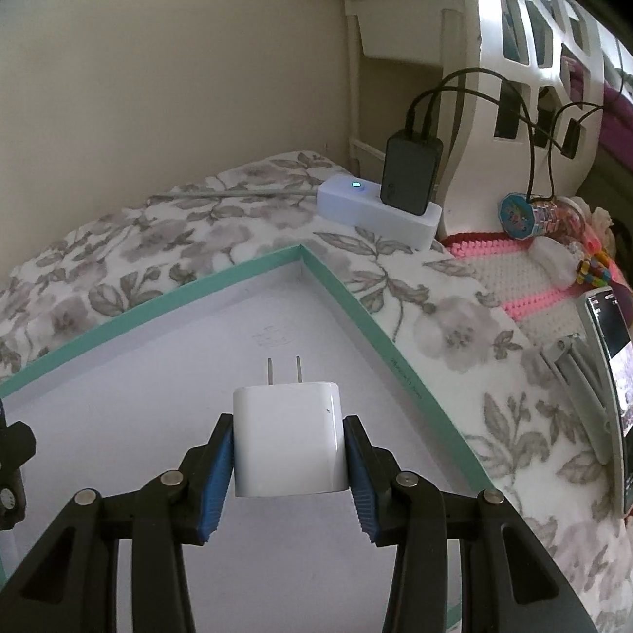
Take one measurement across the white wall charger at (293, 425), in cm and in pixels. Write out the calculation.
Physical size: about 3.8 cm
Edge pixels: (233, 430), (342, 422)
Apparent size = sqrt((342 - 233)^2 + (430 - 422)^2) = 109 px
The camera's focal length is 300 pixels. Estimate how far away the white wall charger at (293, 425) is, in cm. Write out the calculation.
Depth = focal length * physical size / apparent size = 300 * 3.8 / 109 = 10.5 cm
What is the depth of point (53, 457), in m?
0.14
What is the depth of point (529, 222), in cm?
22.4
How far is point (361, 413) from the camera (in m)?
0.16
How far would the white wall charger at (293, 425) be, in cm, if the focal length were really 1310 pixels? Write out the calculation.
Depth = focal length * physical size / apparent size = 1310 * 3.8 / 109 = 45.7 cm
